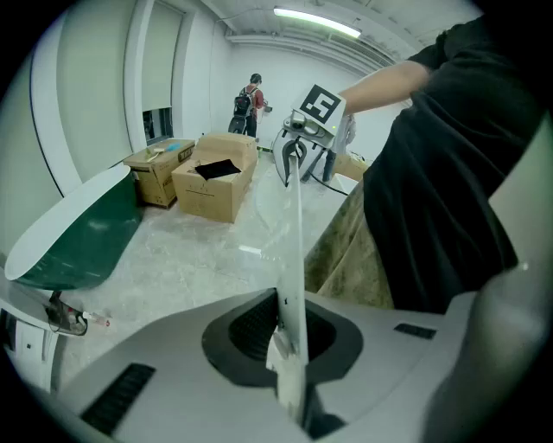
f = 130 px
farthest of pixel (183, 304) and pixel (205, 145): pixel (205, 145)
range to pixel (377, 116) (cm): 215
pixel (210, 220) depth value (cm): 126
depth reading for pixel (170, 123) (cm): 159
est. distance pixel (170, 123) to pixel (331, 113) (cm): 287
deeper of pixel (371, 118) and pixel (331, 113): pixel (371, 118)
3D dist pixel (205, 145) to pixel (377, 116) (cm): 374
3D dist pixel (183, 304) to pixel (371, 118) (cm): 447
